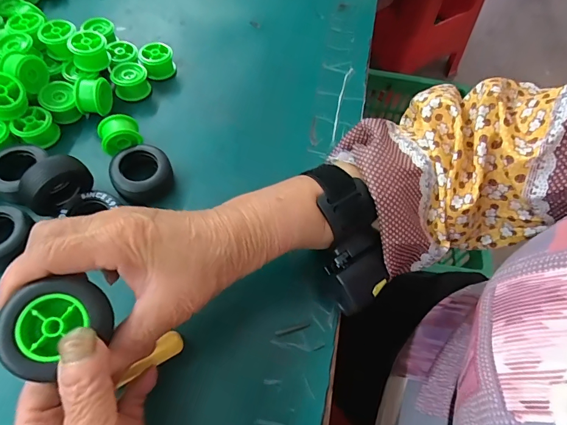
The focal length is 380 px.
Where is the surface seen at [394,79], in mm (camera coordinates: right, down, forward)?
(247, -294, 858)

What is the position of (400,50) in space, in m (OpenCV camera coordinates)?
(0.407, -0.563, 1.352)

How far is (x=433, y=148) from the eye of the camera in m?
0.265

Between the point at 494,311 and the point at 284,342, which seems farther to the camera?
the point at 284,342

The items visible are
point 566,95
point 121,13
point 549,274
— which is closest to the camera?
point 549,274

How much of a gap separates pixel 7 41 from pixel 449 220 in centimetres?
40.9

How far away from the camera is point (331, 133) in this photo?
377 mm

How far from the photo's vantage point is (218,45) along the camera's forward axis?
0.435 meters

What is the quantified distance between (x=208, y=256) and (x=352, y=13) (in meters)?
0.401

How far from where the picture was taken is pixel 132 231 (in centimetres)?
19.4

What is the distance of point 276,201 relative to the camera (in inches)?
9.40

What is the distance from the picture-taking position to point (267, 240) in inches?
8.99

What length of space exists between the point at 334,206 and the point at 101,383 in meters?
0.159

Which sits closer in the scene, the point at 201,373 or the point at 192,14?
the point at 201,373

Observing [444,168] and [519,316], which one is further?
[444,168]

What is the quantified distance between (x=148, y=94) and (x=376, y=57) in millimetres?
1172

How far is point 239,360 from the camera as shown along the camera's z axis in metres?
0.260

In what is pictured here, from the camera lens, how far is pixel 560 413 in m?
0.158

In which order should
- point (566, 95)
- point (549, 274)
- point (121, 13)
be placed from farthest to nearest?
point (121, 13) → point (566, 95) → point (549, 274)

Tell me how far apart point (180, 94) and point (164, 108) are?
2.5cm

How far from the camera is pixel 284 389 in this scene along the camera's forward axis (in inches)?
9.96

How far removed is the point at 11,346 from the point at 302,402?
170 millimetres

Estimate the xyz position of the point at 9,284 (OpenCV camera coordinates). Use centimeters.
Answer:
(-13.0, 3.4, 17.9)
